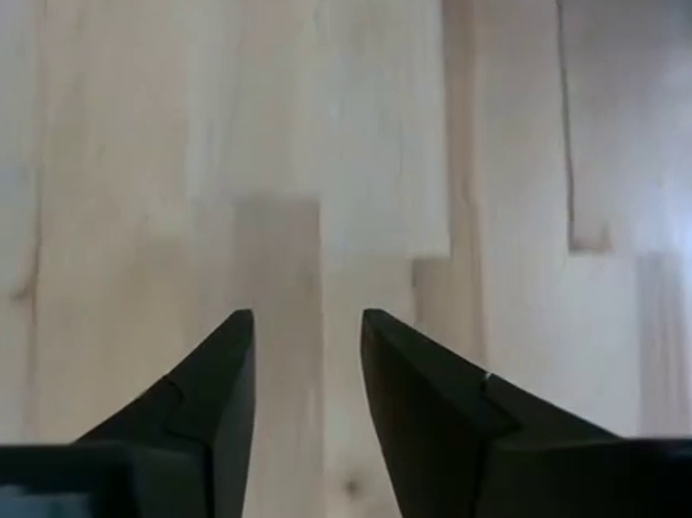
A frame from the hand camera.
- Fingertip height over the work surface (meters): 0.061
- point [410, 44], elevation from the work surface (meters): 0.000
